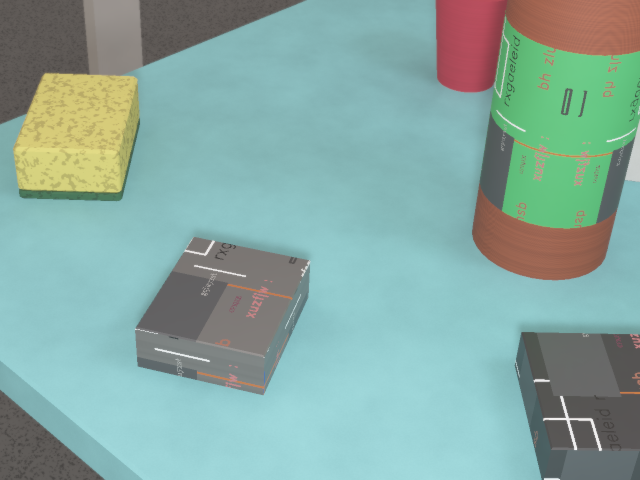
The distance from the camera to point 485,67 exceeds that to the sponge at 78,138 by 0.143 m.
Seen from the camera, the box at 224,315 lies at a depth of 0.608 m.
As the crow flies, the box at 224,315 to point 299,396 is 0.060 m.
Looking at point 471,72 and point 191,259, what sits nearer the lens is point 191,259.
